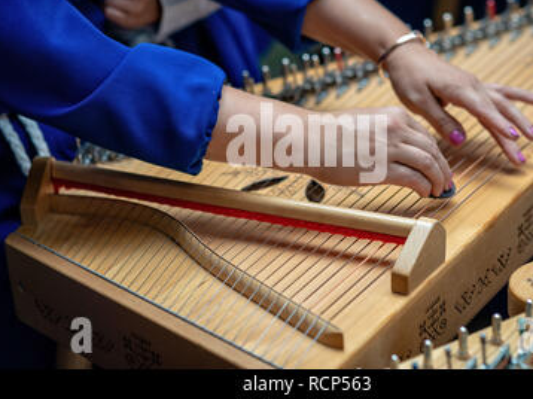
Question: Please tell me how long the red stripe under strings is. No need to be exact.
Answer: 0.3 m.

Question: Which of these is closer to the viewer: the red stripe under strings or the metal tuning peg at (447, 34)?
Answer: The red stripe under strings.

